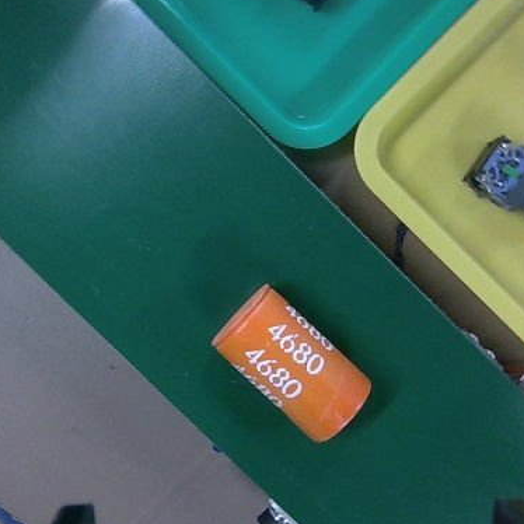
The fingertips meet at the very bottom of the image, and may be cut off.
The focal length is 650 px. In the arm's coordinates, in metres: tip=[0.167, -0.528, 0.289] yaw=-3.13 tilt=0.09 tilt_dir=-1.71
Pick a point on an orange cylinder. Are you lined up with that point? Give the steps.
Orange cylinder: at (287, 359)
Spot straight below the gripper: (262, 388)
Offset right in the image ≈ 0.013 m
Offset up in the image ≈ 0.016 m
Image right, in the arm's axes = (cos(yaw), sin(yaw)) = (cos(-3.13), sin(-3.13)) = (-1.000, -0.012)
Image up, in the arm's axes = (-sin(yaw), cos(yaw)) = (0.012, -1.000)
Move = offset right × image right + offset up × image up = 0.013 × (-1.000, -0.012) + 0.016 × (0.012, -1.000) = (-0.013, -0.016) m
Goal = tip + move = (0.167, -0.528) + (-0.013, -0.016) = (0.154, -0.544) m
Distance to move = √((-0.013)² + (-0.016)²) = 0.021 m
Lined up (within 0.02 m)? 0.021 ≥ 0.02, so no
